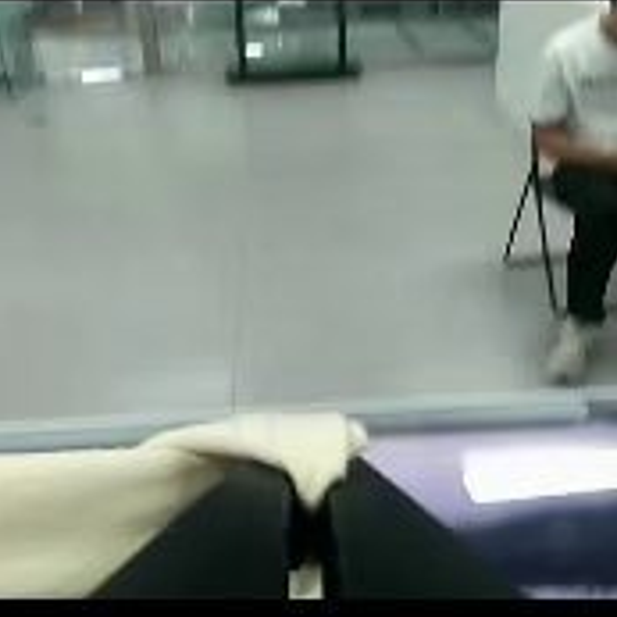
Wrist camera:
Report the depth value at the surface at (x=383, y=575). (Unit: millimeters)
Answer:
Around 103 mm.
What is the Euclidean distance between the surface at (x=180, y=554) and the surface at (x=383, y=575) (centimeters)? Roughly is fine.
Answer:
3 cm or so.
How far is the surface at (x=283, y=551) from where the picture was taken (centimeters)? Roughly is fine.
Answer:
I'd say 13 cm.
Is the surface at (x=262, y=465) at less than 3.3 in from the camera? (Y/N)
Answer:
N
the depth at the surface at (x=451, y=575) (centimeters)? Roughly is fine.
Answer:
That's 10 cm.
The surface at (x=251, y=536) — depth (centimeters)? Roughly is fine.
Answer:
It's roughly 11 cm from the lens.
